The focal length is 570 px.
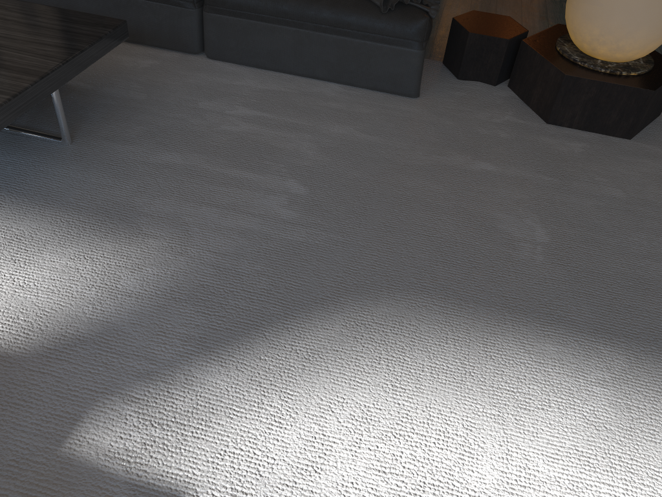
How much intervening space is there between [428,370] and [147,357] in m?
0.71

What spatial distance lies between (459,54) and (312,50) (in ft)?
2.36

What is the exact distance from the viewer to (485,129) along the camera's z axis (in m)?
2.45

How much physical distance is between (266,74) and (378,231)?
3.84 ft

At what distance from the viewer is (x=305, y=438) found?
1.31 meters

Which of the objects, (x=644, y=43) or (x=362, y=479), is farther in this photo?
(x=644, y=43)

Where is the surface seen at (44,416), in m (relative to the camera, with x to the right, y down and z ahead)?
(-0.65, 0.38, 1.29)

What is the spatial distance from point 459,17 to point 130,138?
5.44 feet

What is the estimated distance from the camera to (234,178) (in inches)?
80.0

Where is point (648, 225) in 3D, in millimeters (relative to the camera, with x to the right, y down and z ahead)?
(1121, -81, 2027)

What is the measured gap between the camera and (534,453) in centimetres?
133

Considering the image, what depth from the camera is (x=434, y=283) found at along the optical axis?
172 cm

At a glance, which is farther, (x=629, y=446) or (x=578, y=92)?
(x=578, y=92)

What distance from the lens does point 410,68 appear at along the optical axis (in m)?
2.52

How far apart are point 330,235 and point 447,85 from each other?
4.23 ft

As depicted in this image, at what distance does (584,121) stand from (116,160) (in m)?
1.93

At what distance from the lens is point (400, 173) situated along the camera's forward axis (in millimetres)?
2142

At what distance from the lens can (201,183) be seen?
78.7 inches

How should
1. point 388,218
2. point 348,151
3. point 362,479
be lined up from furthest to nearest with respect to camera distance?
point 348,151, point 388,218, point 362,479

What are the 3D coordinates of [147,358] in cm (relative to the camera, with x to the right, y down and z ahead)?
(-46, 27, 143)

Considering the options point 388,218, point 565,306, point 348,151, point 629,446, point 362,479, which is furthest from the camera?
point 348,151

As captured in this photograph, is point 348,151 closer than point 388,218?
No

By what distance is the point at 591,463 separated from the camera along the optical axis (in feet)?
4.33
